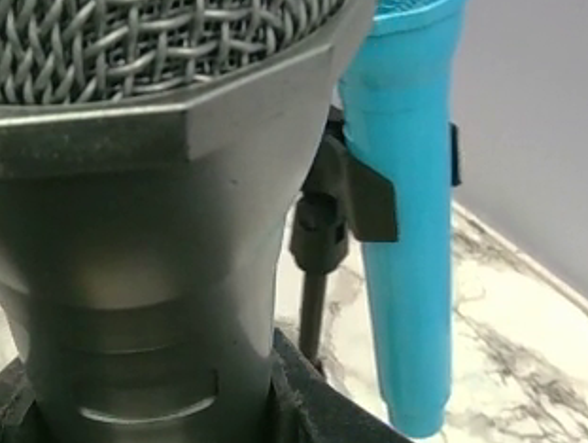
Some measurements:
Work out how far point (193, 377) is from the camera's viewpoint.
Depth: 9.7 cm.
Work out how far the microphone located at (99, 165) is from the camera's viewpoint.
Depth: 6.8 cm.
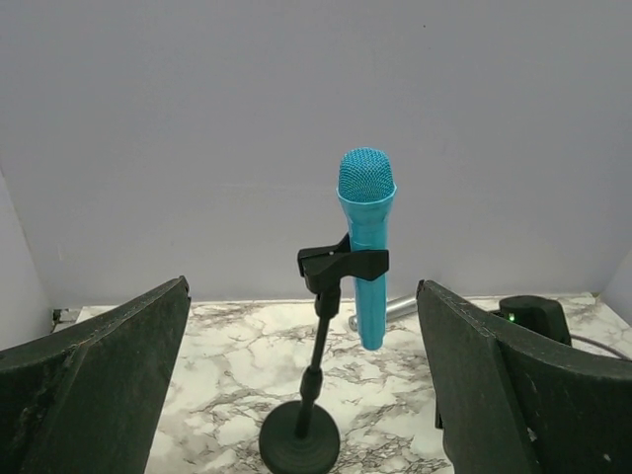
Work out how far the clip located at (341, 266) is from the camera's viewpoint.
Depth: 35.2 cm.
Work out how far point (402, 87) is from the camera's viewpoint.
Depth: 57.5 cm.
